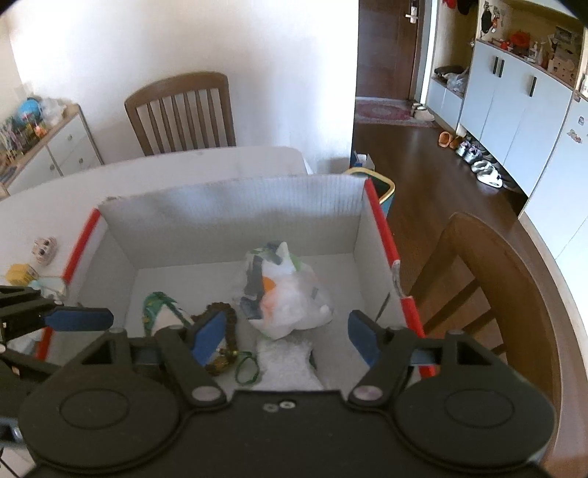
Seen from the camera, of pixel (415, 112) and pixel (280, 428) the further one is pixel (415, 112).
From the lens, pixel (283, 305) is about 19.3 cm away.
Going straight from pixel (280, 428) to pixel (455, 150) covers 242.7 cm.
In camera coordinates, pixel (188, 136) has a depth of 107.5 cm.
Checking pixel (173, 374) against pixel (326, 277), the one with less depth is pixel (173, 374).
